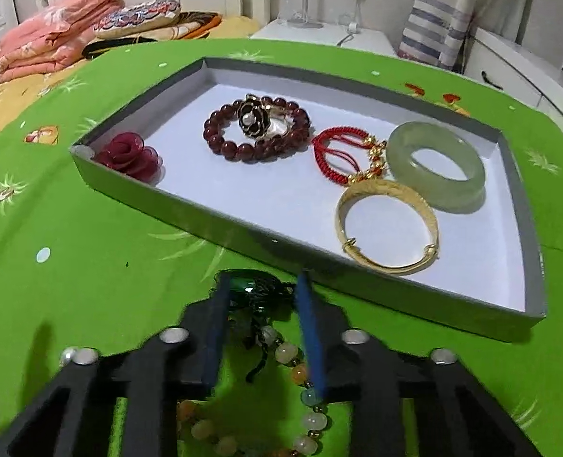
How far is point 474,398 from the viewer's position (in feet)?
0.171

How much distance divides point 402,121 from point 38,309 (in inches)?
11.70

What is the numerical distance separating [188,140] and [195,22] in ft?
3.532

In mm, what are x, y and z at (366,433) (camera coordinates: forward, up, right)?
(47, -42, 18)

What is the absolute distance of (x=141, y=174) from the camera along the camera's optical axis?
173mm

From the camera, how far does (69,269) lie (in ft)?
0.452

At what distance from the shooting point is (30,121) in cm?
24.7

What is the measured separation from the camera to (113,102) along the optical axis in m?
0.256

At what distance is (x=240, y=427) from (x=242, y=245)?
0.085 metres

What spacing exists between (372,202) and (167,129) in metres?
0.169

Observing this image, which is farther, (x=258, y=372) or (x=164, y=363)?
(x=258, y=372)

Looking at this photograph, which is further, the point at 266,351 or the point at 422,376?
the point at 266,351

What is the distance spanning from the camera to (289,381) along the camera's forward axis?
11.3cm

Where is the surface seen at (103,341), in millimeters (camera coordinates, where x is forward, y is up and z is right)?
(116, -57, -85)

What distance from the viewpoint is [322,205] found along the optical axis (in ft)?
0.563

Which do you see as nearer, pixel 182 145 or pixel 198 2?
pixel 182 145

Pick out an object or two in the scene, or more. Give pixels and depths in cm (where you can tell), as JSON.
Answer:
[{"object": "red rose", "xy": [127, 157], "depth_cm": 16.5}, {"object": "red cord", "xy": [336, 151]}, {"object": "grey tray", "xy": [213, 223], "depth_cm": 13.4}, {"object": "jade bangle", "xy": [436, 166]}, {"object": "dark red bead bracelet", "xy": [255, 133]}, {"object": "multicoloured beaded bracelet", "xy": [261, 446]}]

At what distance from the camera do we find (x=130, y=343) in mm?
118
